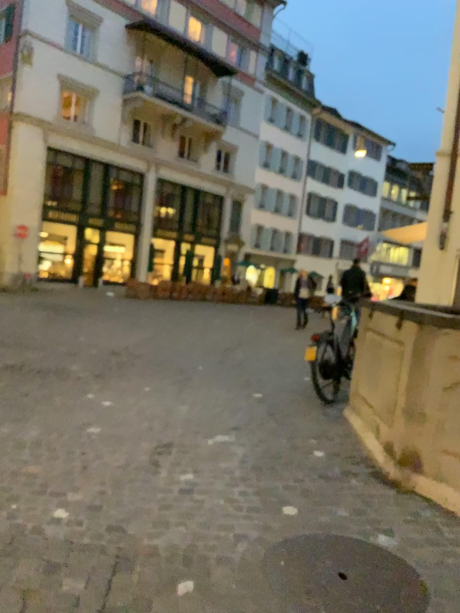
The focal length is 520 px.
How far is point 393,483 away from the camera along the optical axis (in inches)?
127

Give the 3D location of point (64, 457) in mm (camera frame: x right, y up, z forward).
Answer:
(-1049, -1006, 3293)

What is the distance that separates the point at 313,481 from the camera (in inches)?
127

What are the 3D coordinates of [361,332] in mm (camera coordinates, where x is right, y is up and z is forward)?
(1129, -282, 4391)

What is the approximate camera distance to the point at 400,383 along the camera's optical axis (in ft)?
11.4

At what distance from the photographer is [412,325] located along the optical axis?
334 centimetres

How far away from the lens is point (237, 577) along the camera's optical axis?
222 cm

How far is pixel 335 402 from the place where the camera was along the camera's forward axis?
4.93 m

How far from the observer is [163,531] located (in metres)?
2.54

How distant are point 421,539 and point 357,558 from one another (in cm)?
43

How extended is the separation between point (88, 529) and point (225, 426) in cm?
183

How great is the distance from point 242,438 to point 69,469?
135 cm

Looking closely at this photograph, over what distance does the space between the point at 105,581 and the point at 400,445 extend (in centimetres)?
208

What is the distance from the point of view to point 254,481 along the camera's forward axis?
10.4 ft

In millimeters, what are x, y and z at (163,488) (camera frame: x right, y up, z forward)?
(-385, -1099, 3002)

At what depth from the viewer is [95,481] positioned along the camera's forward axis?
118 inches
